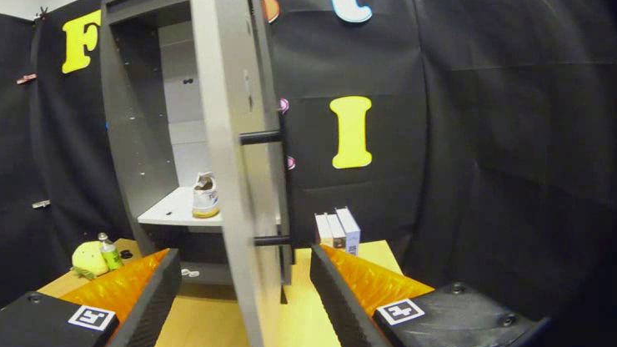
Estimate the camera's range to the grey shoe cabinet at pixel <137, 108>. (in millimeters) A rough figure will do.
around 577mm
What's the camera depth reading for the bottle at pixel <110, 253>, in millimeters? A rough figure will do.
around 654mm
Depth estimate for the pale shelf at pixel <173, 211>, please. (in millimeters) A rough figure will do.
around 616mm
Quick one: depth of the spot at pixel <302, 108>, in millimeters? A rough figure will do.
around 970mm
